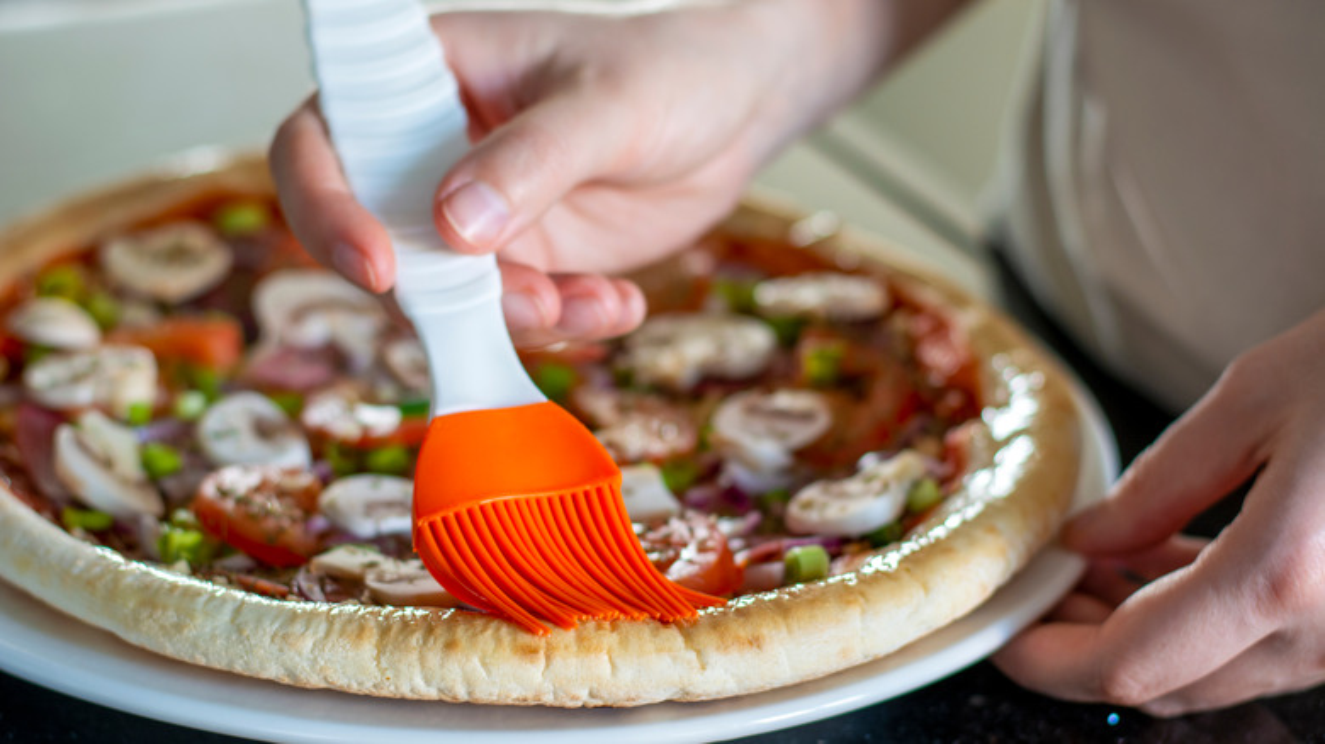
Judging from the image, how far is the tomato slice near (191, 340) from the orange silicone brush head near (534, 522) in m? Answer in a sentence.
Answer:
The distance of the tomato slice near (191, 340) from the orange silicone brush head near (534, 522) is about 0.200 metres.
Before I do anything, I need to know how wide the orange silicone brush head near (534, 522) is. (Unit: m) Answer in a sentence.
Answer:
From the image, the width of the orange silicone brush head near (534, 522) is estimated at 0.041 metres.
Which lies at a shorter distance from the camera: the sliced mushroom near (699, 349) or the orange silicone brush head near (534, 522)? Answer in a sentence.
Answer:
Between the orange silicone brush head near (534, 522) and the sliced mushroom near (699, 349), the nearer to the camera turns out to be the orange silicone brush head.
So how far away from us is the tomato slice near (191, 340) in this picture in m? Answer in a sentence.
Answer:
The picture puts the tomato slice near (191, 340) at a depth of 0.547 metres.
